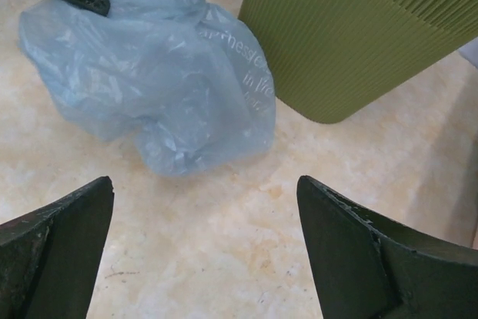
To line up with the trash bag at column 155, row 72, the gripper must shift left.
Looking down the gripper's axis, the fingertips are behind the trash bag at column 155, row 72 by 114 millimetres.
